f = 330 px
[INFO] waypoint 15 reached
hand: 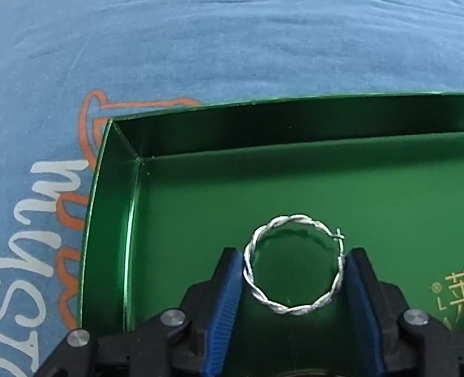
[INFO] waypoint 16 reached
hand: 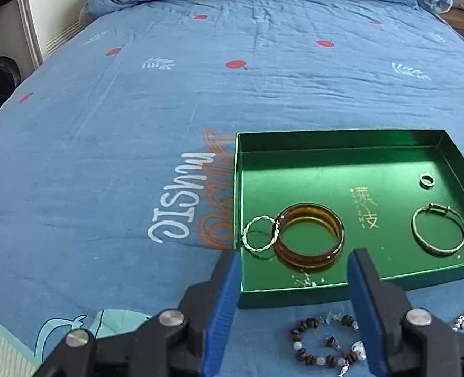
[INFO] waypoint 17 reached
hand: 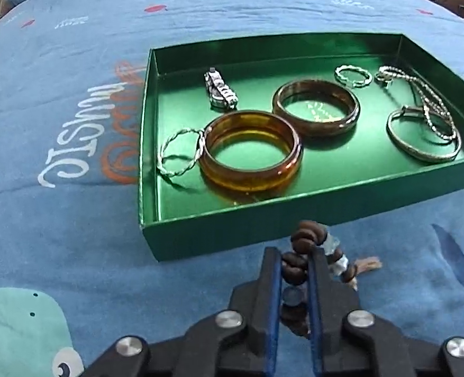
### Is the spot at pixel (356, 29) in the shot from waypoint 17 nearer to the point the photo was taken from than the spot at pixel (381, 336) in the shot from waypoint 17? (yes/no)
no

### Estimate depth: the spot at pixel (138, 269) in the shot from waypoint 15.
0.137 meters

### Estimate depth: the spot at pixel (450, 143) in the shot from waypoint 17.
0.233 meters

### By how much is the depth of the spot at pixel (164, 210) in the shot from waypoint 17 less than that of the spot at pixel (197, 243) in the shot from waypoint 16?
0.135 meters

